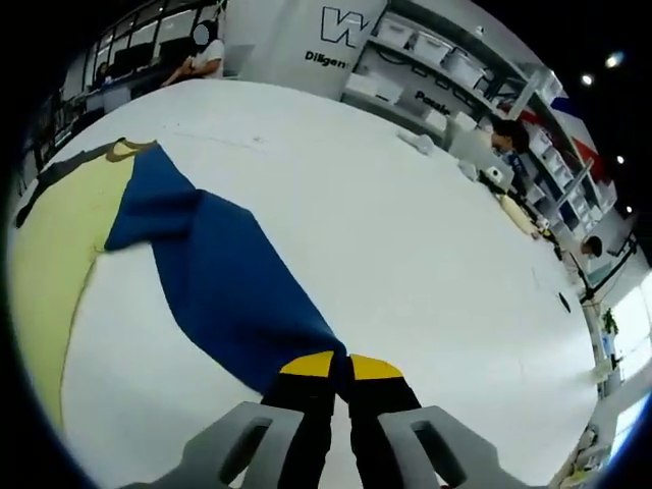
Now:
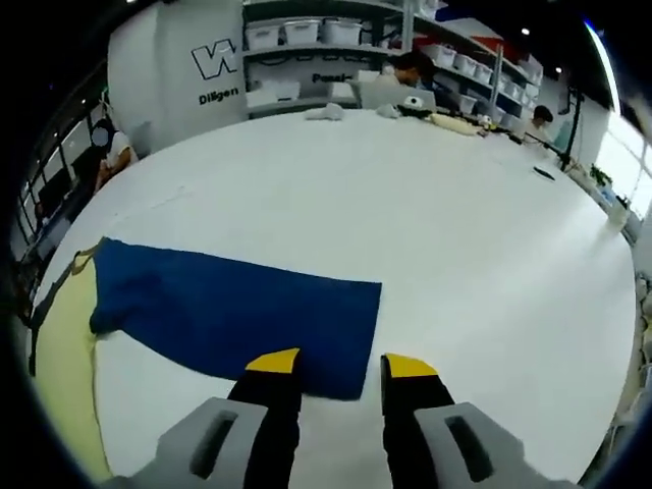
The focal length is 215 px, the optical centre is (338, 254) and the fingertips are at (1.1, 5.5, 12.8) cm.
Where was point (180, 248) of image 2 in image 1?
[228, 198]
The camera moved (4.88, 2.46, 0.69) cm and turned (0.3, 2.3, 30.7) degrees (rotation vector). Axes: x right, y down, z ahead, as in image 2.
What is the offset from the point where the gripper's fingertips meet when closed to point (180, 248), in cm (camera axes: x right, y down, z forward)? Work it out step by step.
Same point in image 1: (228, 198)
Lens distortion: too large to triangulate
Depth by eye ≈ 19.3 cm
Right of the camera ≈ -17.5 cm
Down from the camera ≈ -0.7 cm
From the fingertips = (right, down, depth) - fingertips = (-17.5, -0.7, 19.3) - (1.1, 5.5, 12.8) = (-18.6, -6.2, 6.5) cm
Between the fingers? no
